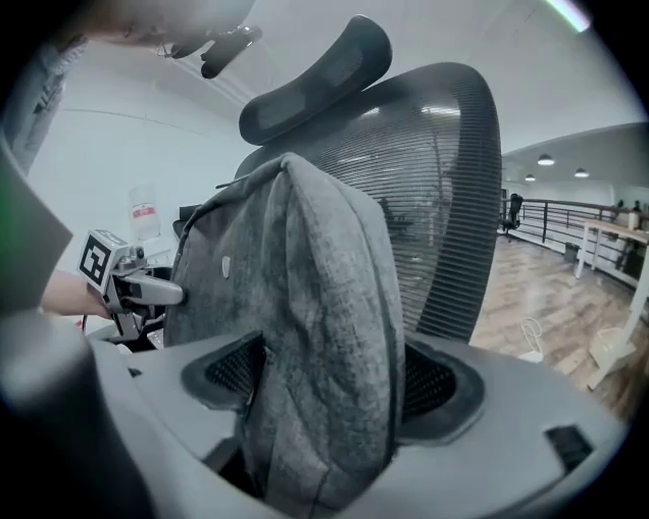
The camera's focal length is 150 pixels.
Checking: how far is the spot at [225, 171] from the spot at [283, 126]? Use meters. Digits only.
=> 2.26
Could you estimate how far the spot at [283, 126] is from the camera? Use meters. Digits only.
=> 0.26
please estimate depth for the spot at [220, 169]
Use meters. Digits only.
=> 1.73
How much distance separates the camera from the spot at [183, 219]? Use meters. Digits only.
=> 1.21
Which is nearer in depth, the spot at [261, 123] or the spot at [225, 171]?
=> spot at [261, 123]
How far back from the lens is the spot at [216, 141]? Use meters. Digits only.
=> 1.58
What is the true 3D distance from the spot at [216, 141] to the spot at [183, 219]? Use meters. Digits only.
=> 1.31
